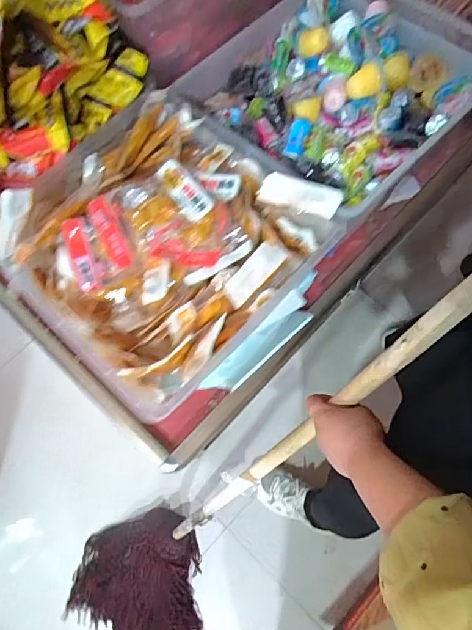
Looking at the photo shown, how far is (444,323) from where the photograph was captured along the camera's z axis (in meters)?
0.414

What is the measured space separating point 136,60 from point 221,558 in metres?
1.154

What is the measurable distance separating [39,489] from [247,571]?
625 millimetres

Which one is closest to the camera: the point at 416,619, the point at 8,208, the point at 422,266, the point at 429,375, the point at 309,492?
the point at 416,619

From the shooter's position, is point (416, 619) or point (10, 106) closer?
point (416, 619)

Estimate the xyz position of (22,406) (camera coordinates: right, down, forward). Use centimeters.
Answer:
(-66.8, 28.7, 126.6)

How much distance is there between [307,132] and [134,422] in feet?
1.400

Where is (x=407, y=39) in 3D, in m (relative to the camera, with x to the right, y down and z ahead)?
(0.222, -0.359, 0.592)

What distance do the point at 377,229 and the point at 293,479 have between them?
773 mm

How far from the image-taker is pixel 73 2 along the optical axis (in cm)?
40.3

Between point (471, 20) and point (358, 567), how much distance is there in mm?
1189

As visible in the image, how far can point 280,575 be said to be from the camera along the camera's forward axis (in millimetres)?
1134

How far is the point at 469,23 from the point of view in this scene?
1.953 feet

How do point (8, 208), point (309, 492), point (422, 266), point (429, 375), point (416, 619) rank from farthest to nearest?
point (422, 266)
point (309, 492)
point (429, 375)
point (8, 208)
point (416, 619)

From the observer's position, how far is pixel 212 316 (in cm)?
46.8

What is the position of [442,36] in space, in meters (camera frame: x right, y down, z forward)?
(0.267, -0.361, 0.593)

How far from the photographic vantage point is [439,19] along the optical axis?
0.601 metres

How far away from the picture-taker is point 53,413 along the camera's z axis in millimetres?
1290

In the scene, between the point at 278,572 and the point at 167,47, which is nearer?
the point at 167,47

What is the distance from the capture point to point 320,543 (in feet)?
3.811

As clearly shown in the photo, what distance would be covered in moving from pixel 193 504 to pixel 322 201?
3.262 feet

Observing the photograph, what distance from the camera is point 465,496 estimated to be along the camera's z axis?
0.362 m

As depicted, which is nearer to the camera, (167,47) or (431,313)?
(431,313)
